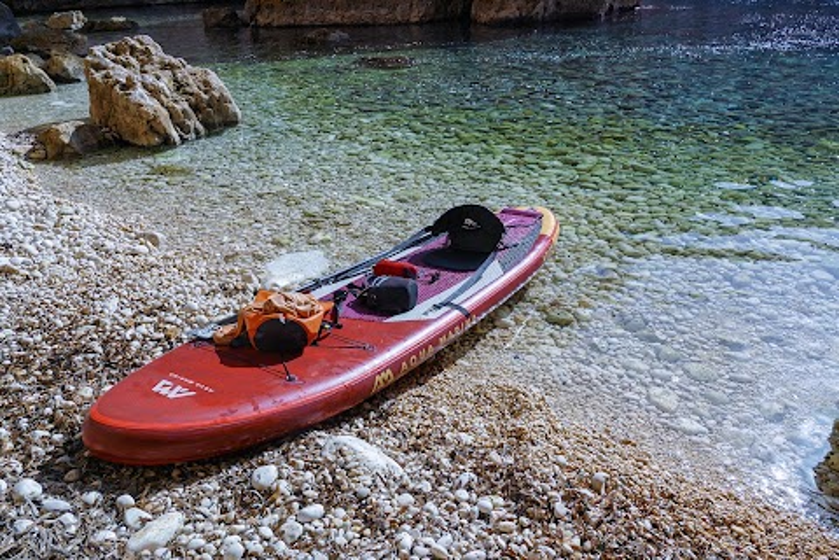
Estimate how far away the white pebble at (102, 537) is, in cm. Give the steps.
Opposite edges: (90, 539), (116, 534)
Physical size ≈ 11.8 cm
Size in the image = √((116 − 90)² + (539 − 534)²) = 26 px
Focal length ≈ 710 px
Distance from the camera = focal length × physical size ÷ size in the image = 710 × 11.8 ÷ 26 = 322.2 cm
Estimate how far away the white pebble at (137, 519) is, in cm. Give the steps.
Opposite edges: (123, 518), (151, 518)
Physical size ≈ 13.1 cm
Size in the image = 151 − 123 = 28 px
Distance from the camera = focal length × physical size ÷ size in the image = 710 × 13.1 ÷ 28 = 332.2 cm
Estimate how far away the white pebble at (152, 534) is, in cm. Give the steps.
Opposite edges: (127, 549), (185, 518)
Physical size ≈ 29.4 cm
Size in the image = √((185 − 127)² + (549 − 518)²) = 66 px
Distance from the camera = focal length × physical size ÷ size in the image = 710 × 29.4 ÷ 66 = 316.3 cm
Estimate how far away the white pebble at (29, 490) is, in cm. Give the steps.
Opposite edges: (12, 489), (42, 489)
Physical size ≈ 14.4 cm
Size in the image = 42 − 12 = 30 px
Distance from the camera = focal length × physical size ÷ size in the image = 710 × 14.4 ÷ 30 = 340.8 cm
